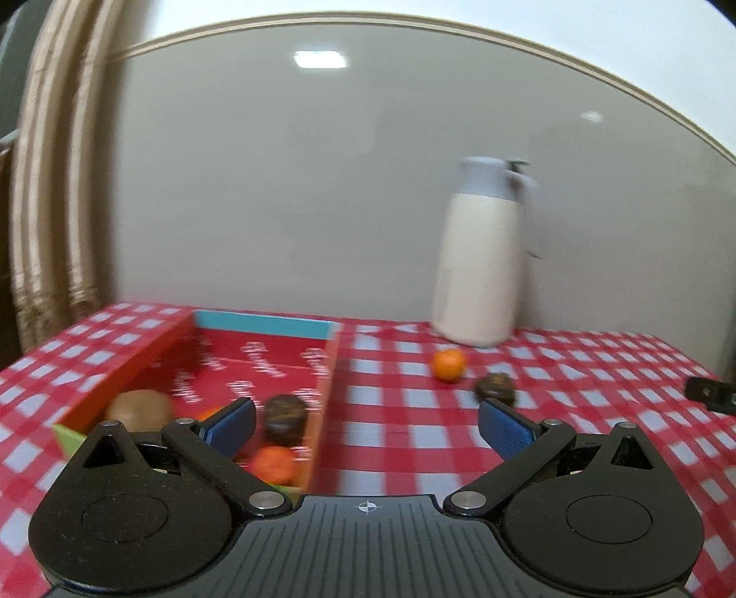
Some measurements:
What's the z-distance of the box near <329, 368> from the camera, in cm?
26.6

How far away does the point at <233, 110> sit from the point where this was shot, in cm?
49.1

Is distance camera to the point at <422, 122> smaller than 20 centimetres? (yes/no)
no

Say how far the point at <475, 117> is from the box near <329, 368>. In cm, please.
49.5

Which one is farther, camera-wise: the point at <96, 303> or the point at <468, 281>?
point at <96, 303>

Taking depth into account, what's the distance between the point at <96, 303> and the point at <353, 228>, in cm?
54.4

